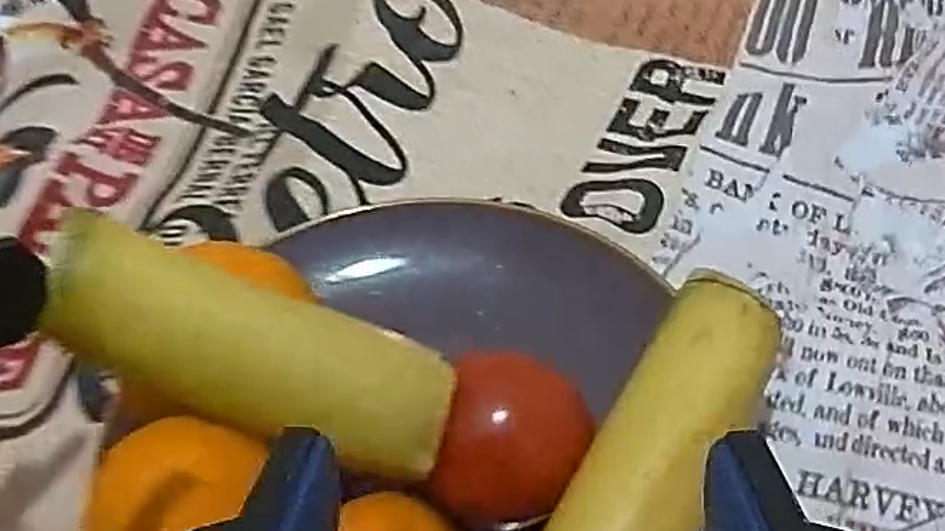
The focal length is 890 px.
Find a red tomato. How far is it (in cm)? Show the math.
Pixel: (514, 451)
Opposite edges: (485, 530), (535, 360)
Size in pixels = √((535 - 485)² + (530 - 360)²) = 177 px
Real size ≈ 4.7 cm
Depth = focal length × real size / size in pixels = 890 × 4.7 / 177 = 23.6 cm
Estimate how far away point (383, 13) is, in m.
0.436
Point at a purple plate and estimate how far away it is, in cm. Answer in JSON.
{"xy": [528, 280], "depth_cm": 29.5}
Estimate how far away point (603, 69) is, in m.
0.416
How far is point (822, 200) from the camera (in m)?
0.347
